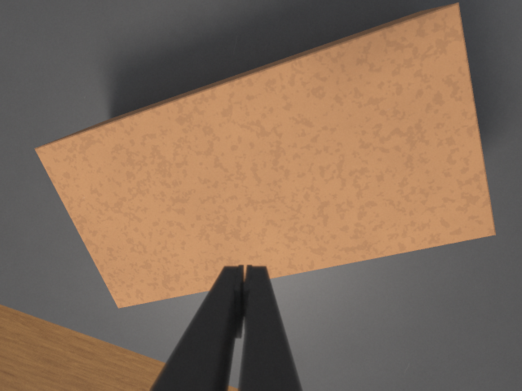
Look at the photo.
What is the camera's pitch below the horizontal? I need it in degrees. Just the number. 66
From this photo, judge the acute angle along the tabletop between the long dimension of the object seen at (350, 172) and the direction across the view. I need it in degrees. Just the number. 19
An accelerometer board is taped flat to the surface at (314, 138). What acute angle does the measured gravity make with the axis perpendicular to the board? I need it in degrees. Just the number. 0
